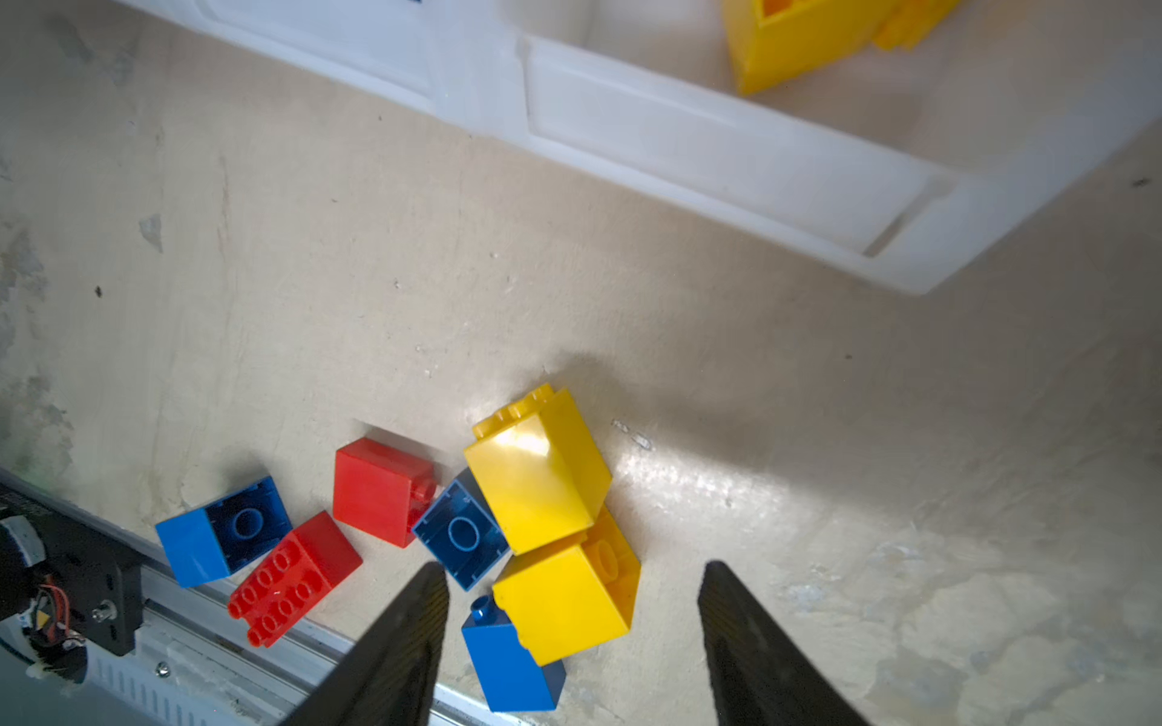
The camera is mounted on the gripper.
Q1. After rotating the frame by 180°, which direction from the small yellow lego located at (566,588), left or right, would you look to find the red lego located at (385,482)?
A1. Right

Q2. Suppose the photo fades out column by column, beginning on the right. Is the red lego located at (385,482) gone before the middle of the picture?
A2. No

